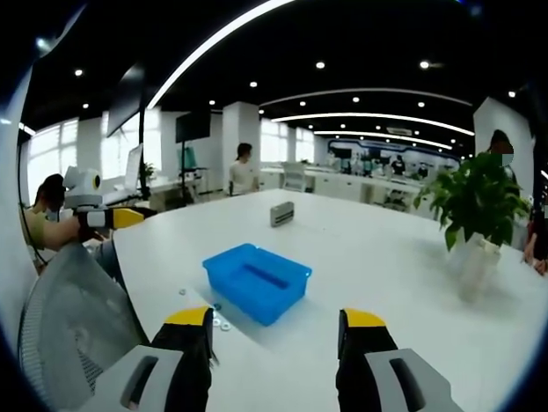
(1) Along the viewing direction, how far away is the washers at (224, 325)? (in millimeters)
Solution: The depth is 229 millimeters.
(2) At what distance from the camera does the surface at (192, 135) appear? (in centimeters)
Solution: The surface at (192, 135) sits about 183 centimeters away.
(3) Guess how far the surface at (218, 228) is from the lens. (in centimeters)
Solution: Roughly 62 centimeters.
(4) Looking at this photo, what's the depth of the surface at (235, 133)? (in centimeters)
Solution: Looks like 401 centimeters.
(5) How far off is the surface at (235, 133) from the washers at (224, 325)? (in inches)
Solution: I'd say 169 inches.
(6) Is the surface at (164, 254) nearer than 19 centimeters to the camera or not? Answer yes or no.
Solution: no
